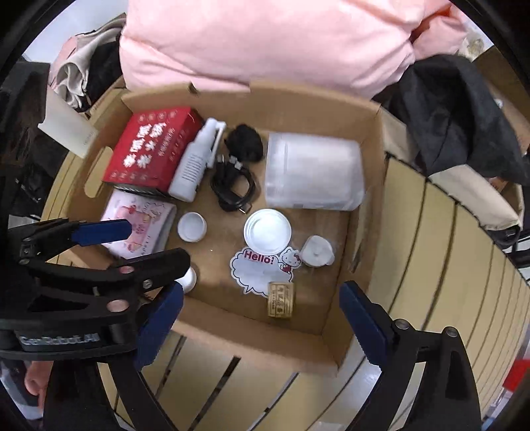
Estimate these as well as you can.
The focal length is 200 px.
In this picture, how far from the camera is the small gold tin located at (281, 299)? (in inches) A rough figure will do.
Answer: Estimated at 7in.
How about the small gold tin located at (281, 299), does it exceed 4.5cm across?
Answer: No
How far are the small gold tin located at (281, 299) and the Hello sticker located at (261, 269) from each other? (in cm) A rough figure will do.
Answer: About 3cm.
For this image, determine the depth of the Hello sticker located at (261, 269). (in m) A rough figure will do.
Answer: 0.18m or so.
